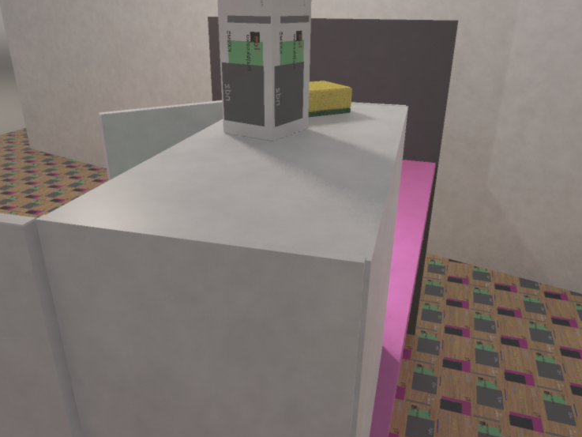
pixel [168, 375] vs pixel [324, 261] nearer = pixel [324, 261]
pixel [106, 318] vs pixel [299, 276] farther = pixel [106, 318]
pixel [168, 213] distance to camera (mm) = 333
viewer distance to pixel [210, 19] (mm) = 1942
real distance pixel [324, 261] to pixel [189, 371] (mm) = 137
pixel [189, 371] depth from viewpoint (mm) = 339
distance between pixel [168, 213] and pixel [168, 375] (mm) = 116
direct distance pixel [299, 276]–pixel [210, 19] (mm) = 1879
